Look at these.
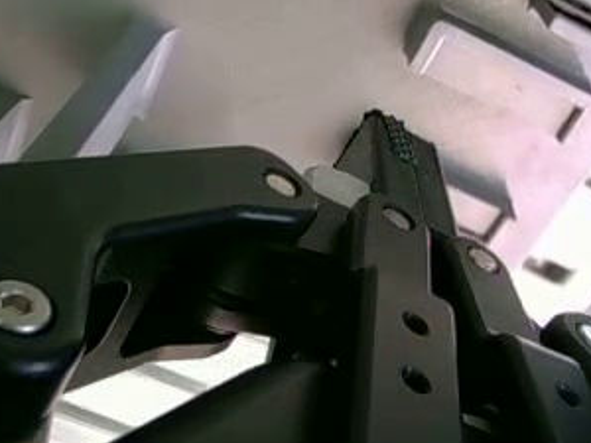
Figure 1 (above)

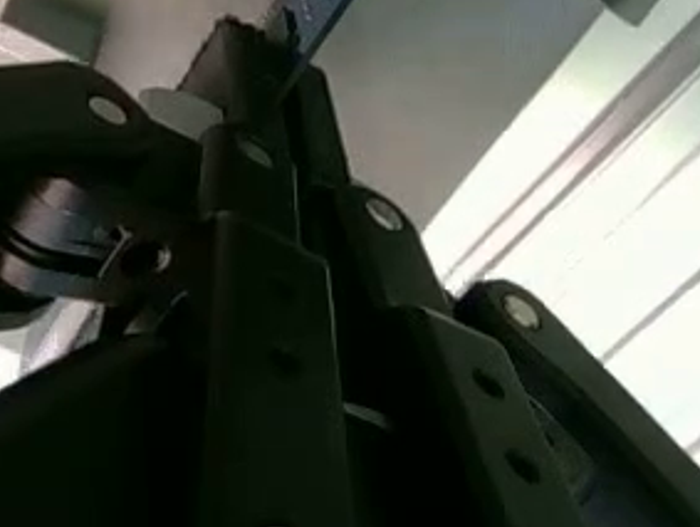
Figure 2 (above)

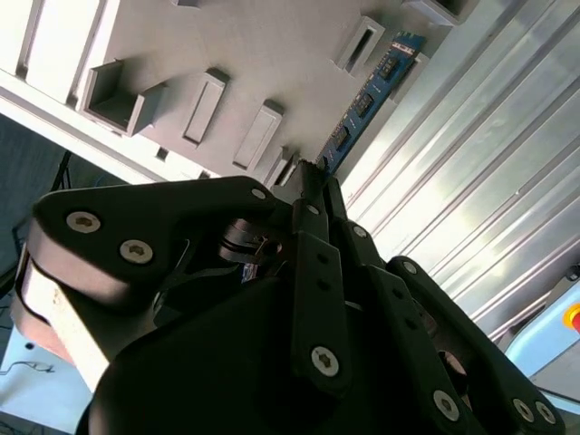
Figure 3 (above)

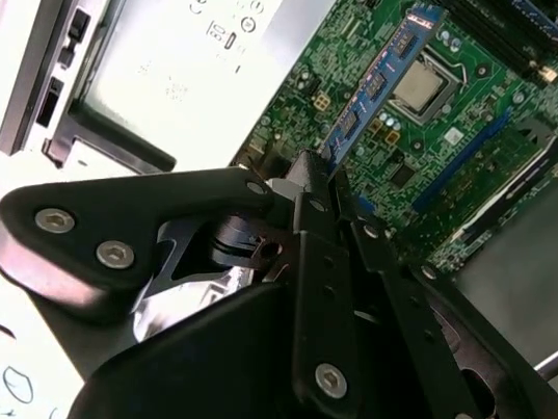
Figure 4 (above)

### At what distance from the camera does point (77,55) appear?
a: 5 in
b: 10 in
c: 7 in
c

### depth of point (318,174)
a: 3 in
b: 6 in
b

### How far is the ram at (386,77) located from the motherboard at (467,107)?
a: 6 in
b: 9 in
b

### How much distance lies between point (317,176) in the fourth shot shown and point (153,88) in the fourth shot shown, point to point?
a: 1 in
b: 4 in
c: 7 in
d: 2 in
b

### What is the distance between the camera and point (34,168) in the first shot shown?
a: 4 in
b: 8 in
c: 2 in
a

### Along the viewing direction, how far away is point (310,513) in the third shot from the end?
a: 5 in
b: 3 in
b

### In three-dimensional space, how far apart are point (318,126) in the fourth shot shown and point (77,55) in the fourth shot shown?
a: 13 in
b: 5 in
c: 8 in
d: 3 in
c

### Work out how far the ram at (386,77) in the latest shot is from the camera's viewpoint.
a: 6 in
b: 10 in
a

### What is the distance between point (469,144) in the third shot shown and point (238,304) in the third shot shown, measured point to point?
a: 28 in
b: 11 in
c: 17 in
b

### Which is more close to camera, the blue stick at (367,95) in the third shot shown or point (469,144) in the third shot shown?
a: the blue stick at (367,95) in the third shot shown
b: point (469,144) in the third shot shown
a

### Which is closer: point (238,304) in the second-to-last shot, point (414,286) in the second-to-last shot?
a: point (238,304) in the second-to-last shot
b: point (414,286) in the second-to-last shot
a

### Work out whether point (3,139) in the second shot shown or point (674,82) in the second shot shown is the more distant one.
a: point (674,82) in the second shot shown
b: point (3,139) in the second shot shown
a

